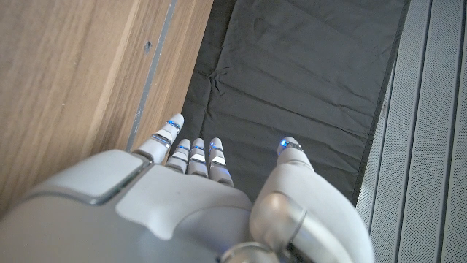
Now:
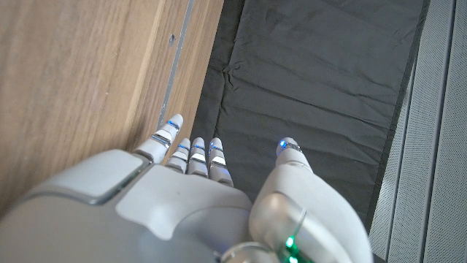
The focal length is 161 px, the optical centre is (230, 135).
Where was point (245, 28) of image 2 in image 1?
[233, 34]
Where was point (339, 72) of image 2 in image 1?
[322, 83]
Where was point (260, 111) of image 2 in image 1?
[245, 117]
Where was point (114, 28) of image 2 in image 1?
[73, 37]
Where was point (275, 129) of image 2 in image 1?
[260, 136]
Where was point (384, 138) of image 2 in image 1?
[363, 147]
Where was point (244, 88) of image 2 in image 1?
[231, 94]
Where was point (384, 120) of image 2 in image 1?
[363, 130]
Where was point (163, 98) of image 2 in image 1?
[138, 105]
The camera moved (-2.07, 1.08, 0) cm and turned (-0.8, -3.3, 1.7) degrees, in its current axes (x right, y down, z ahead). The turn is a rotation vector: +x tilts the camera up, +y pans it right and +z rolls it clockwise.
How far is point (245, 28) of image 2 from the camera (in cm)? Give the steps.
Match in image 1: (233, 34)
Lens distortion: small, but non-square pixels can throw off triangulation
Estimated depth: about 63.1 cm
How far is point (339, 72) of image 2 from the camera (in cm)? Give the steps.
Match in image 1: (322, 83)
Lens distortion: small, but non-square pixels can throw off triangulation
Estimated depth: about 69.0 cm
